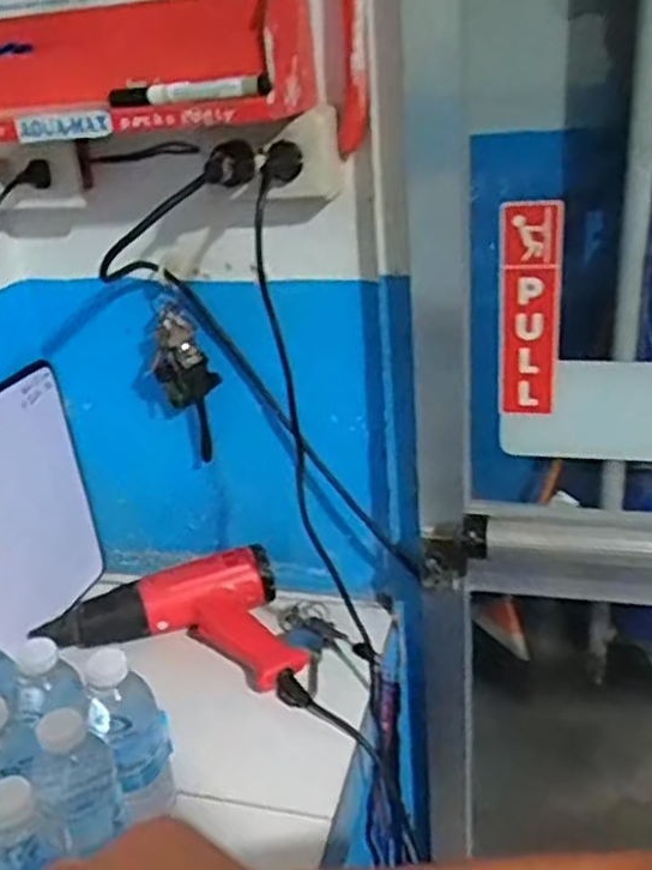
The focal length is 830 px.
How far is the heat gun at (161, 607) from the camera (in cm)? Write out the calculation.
Opposite edges: (30, 638), (268, 559)
Physical span parallel to the image plane ≈ 27.9 cm
Span in pixels = √((268 − 30)² + (638 − 559)²) = 251 px
Depth = focal length × physical span / span in pixels = 830 × 27.9 / 251 = 92.3 cm
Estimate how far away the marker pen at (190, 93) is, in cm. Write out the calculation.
Opposite edges: (108, 99), (271, 84)
Physical span parallel to the image plane ≈ 13.0 cm
Span in pixels = √((271 − 108)² + (99 − 84)²) = 164 px
Depth = focal length × physical span / span in pixels = 830 × 13.0 / 164 = 65.8 cm
